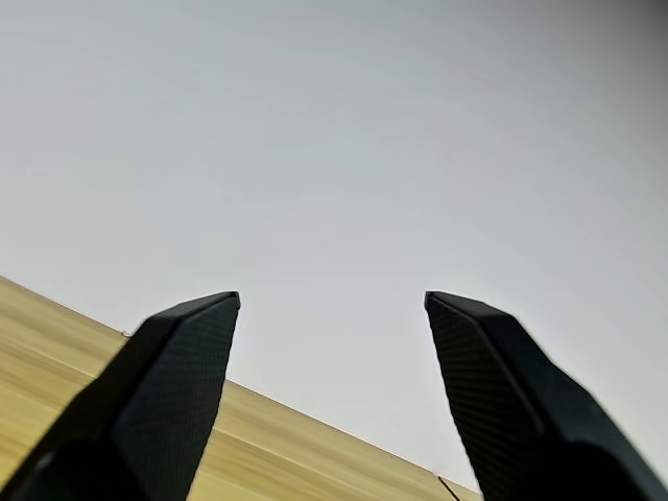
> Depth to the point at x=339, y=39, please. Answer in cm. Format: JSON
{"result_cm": 68.6}
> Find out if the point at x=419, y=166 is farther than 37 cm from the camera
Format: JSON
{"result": true}
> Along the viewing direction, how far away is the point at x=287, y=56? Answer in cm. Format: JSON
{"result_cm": 68.5}
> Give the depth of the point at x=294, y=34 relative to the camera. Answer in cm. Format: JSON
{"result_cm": 68.2}
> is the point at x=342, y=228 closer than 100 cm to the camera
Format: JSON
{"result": true}
